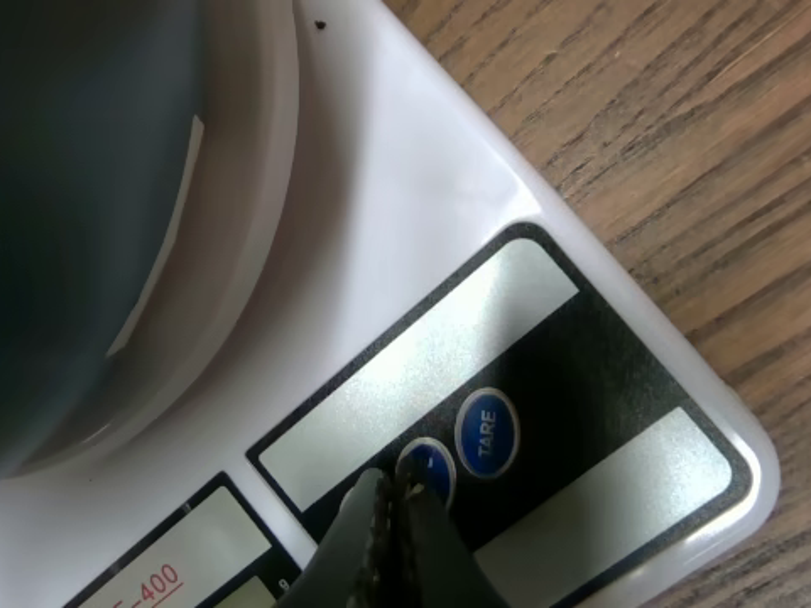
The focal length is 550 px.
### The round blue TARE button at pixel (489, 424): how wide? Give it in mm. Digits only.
11

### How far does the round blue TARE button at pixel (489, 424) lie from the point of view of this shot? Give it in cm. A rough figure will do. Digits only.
9

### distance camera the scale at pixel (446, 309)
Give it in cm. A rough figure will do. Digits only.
9

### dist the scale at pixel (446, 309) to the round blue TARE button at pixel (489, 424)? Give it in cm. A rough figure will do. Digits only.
2

